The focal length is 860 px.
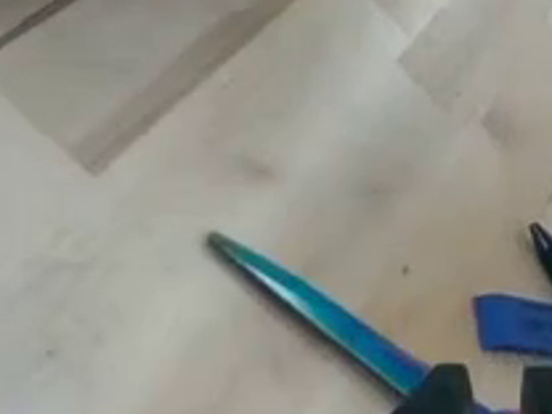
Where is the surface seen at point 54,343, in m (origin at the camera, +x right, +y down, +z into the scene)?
(-0.055, 0.035, 0.228)

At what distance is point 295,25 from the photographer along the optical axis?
32.8cm

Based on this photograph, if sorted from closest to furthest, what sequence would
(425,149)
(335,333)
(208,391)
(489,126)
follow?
(208,391) → (335,333) → (425,149) → (489,126)

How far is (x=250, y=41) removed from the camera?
31.3 centimetres

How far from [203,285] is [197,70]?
0.08 m

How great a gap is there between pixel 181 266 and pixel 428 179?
112 mm

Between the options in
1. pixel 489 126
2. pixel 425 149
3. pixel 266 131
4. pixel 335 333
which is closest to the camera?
pixel 335 333

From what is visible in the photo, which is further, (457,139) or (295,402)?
(457,139)

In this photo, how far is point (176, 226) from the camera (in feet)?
0.86

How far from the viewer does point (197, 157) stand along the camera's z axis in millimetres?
277

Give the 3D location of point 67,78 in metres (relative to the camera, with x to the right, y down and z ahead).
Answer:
(-0.060, -0.037, 0.269)

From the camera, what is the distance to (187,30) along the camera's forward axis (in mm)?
300

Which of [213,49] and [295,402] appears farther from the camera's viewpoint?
[213,49]

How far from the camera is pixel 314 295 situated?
0.886 ft

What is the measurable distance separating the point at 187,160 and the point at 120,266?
44 mm

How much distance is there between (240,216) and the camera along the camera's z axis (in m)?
0.27

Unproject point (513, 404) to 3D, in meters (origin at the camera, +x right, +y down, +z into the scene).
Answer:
(0.083, 0.069, 0.290)

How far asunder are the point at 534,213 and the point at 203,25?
0.15m

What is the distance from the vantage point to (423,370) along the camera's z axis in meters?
0.28

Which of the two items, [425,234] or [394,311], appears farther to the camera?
[425,234]

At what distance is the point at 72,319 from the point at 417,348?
112 millimetres

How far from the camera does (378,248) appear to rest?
0.30m

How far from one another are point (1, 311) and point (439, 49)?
0.22 meters
